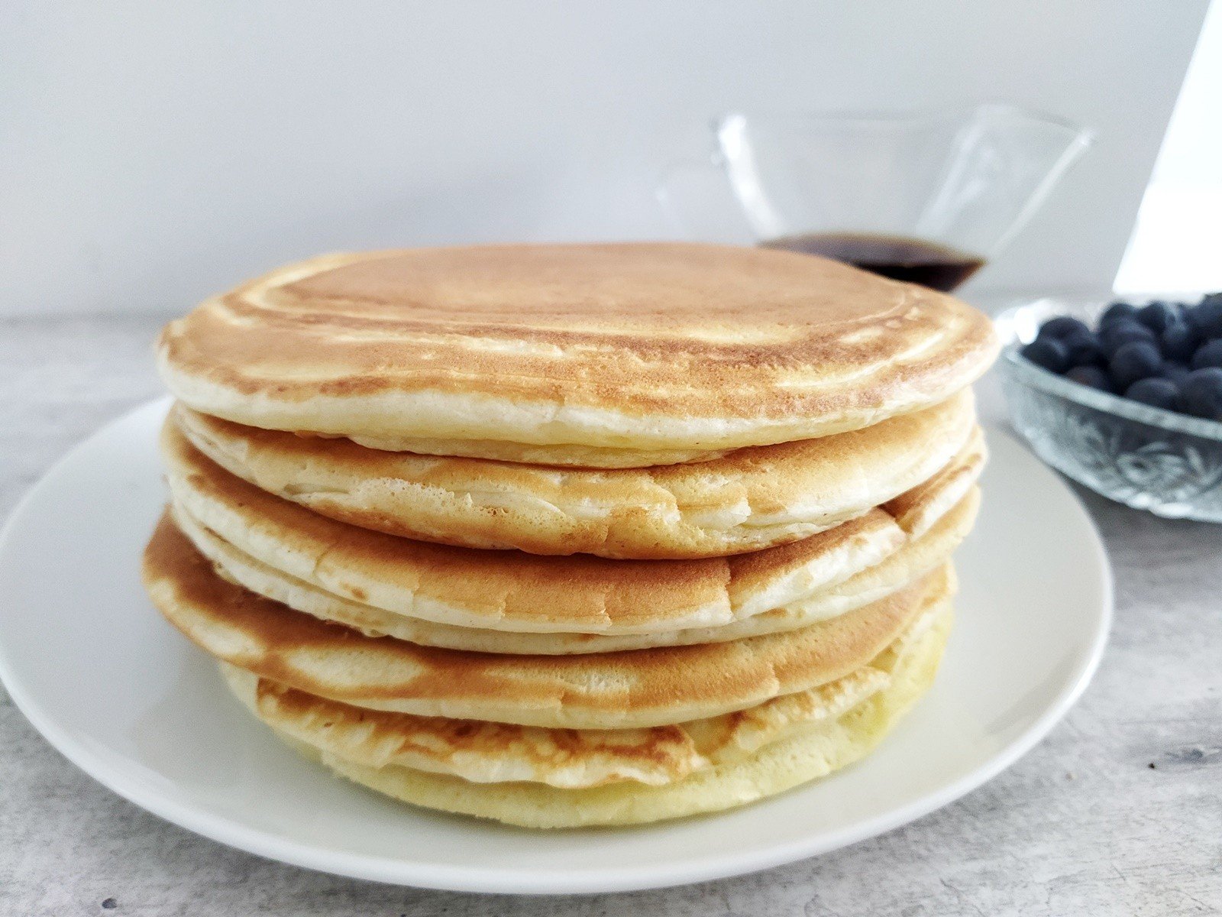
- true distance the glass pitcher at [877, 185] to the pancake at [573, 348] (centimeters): 25.7
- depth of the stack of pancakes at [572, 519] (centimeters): 21.0
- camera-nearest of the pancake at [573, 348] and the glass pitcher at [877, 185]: pancake
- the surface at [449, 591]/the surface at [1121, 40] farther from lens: surface at [1121, 40]
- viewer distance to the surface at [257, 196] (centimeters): 44.9
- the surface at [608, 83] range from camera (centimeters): 44.6
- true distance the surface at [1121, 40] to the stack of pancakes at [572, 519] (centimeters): 36.8
